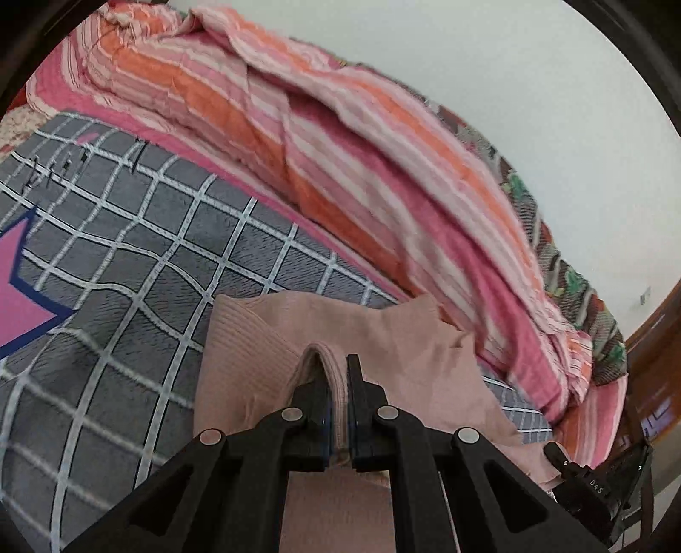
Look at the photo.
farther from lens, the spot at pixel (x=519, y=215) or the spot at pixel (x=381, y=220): The spot at pixel (x=519, y=215).
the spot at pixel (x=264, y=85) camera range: 21.0cm.
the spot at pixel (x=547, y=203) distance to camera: 41.1cm.
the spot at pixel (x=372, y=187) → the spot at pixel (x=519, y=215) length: 29.8cm.
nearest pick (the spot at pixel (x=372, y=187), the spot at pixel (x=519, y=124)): The spot at pixel (x=372, y=187).
